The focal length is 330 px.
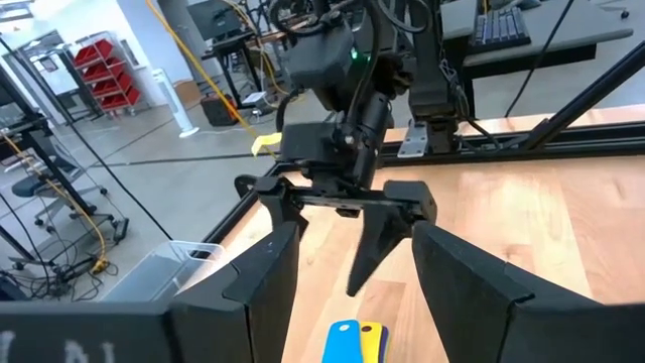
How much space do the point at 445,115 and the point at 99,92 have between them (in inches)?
256.50

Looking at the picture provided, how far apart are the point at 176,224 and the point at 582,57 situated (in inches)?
102.10

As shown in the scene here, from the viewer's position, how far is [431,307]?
9.1 cm

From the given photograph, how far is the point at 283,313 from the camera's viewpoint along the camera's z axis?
0.282ft

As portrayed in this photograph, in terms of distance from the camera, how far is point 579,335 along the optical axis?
4.4cm

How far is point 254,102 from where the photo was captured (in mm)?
4608

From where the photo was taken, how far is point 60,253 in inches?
99.07

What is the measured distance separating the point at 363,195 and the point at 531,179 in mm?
362

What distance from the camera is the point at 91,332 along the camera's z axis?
0.116ft

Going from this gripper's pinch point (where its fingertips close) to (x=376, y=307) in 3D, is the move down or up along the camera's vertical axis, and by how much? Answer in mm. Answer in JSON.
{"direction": "down", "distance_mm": 129}

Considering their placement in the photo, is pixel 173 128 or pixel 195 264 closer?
pixel 195 264

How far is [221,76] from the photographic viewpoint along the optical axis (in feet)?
16.435

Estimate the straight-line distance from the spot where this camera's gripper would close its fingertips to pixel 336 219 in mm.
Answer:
459

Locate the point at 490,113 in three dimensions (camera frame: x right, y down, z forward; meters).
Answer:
(1.161, -0.501, 2.283)

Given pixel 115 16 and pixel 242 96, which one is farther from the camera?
pixel 115 16

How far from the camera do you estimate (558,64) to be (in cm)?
82.2

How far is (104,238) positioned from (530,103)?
338.9cm

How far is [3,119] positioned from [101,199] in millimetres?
1307

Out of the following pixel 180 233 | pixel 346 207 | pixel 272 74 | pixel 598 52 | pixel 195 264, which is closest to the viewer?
pixel 346 207

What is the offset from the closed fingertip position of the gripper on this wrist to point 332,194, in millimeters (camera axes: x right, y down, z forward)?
(-4, -10, 190)

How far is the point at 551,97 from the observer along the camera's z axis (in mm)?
2259

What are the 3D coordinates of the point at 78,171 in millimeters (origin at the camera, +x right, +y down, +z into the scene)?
(-2295, -119, 2999)

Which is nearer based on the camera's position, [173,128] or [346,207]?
[346,207]

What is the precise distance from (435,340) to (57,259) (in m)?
3.116

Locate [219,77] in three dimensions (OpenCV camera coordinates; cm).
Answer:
(-163.7, -166.1, 502.6)

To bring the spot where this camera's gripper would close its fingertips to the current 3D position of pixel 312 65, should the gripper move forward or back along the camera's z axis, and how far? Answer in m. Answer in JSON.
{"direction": "forward", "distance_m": 0.151}

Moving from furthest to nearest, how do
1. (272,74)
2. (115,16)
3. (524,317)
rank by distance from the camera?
(115,16) > (272,74) > (524,317)
